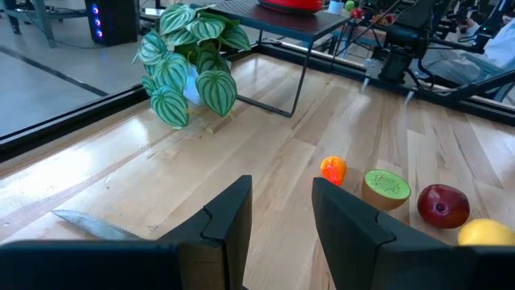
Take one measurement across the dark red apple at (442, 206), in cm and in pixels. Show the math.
Real size: about 4.5 cm
Edges: (436, 226), (450, 187)
Size in pixels = sqrt((450 - 436)^2 + (226 - 187)^2) = 41 px
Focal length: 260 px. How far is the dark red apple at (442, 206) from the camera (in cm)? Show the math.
Distance = focal length * real size / size in pixels = 260 * 4.5 / 41 = 28.5 cm
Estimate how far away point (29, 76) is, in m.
2.21
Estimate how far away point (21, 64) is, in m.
2.35
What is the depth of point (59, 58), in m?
2.60
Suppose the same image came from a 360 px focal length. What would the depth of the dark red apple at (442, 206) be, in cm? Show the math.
Distance = focal length * real size / size in pixels = 360 * 4.5 / 41 = 39.5 cm
